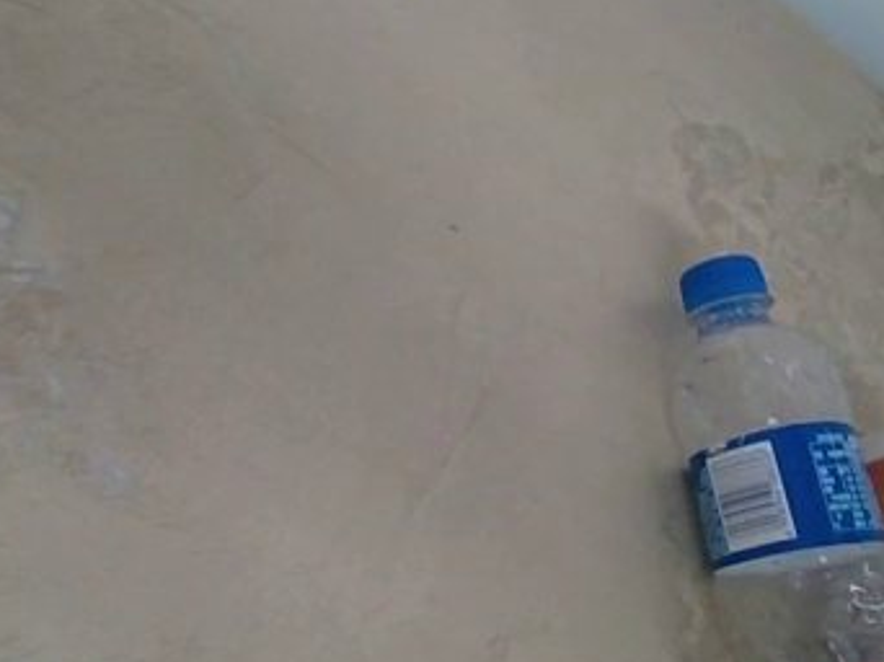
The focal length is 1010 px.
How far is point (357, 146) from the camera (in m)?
0.35
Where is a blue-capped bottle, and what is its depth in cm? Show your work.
Position in the image: (818, 603)
Opposite edges: (695, 504), (859, 448)
Span in pixels = sqrt((859 - 695)^2 + (504 - 448)^2) = 173 px
Real span: about 5.6 cm
Depth = focal length * real span / span in pixels = 1010 * 5.6 / 173 = 32.7 cm
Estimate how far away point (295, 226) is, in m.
0.33
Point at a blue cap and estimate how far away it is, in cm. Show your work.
Position in the image: (732, 275)
Opposite edges: (679, 291), (762, 271)
Span in pixels = sqrt((762 - 679)^2 + (291 - 271)^2) = 85 px
Real span: about 3.0 cm
Depth = focal length * real span / span in pixels = 1010 * 3.0 / 85 = 35.6 cm
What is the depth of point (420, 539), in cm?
31.0
